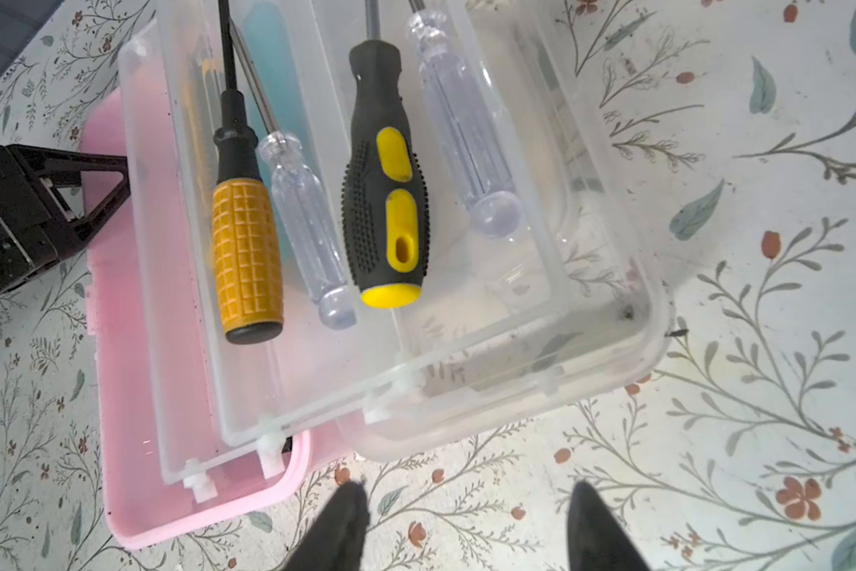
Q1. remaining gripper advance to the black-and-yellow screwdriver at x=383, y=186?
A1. 7.2 centimeters.

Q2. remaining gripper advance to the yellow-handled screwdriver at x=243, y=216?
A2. 9.6 centimeters.

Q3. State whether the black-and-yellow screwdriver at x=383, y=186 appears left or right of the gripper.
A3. Left.

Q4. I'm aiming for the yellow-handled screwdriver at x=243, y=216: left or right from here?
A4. Left.

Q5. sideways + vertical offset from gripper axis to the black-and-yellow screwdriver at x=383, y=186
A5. Left: 2.3 centimeters and up: 3.5 centimeters.

